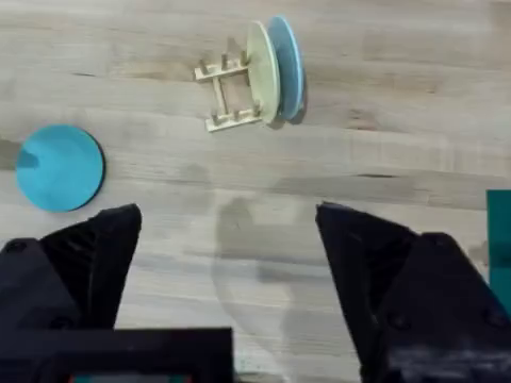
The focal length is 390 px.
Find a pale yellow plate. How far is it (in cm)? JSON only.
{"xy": [262, 67], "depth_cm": 44.2}
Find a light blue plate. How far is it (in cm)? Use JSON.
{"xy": [59, 164], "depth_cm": 51.3}
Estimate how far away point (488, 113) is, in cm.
49.7
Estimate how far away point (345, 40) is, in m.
0.509
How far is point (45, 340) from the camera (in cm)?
9.5
